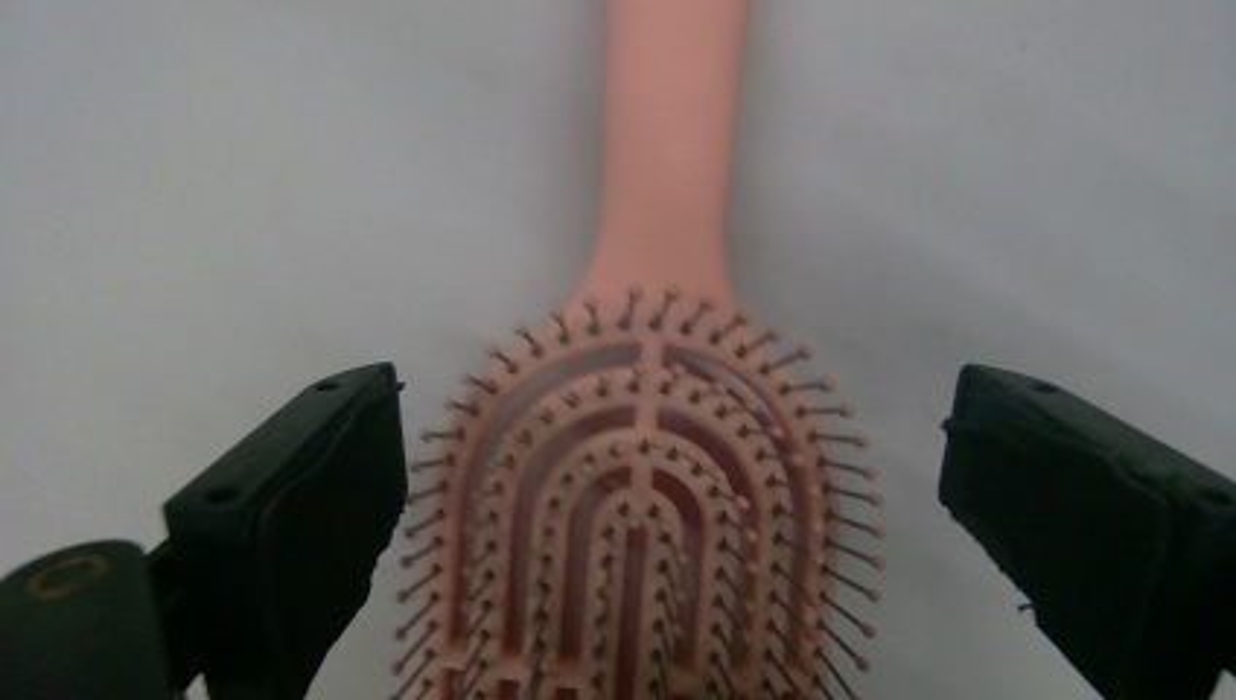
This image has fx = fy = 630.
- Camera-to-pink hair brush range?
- Approx. 101 mm.
